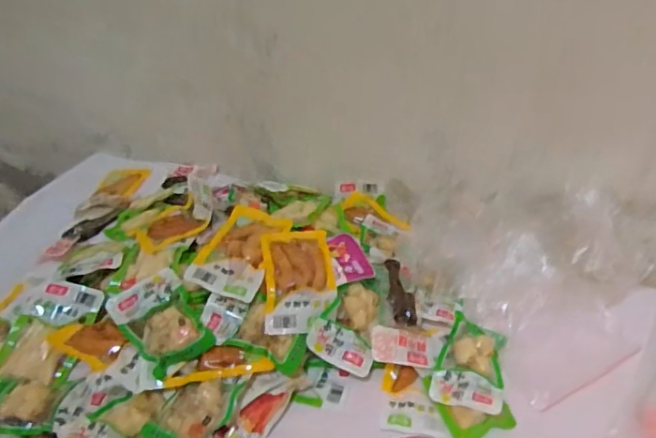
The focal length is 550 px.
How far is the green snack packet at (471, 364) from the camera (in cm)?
63.0
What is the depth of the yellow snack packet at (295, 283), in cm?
64.3
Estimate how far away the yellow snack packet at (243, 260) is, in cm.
66.3
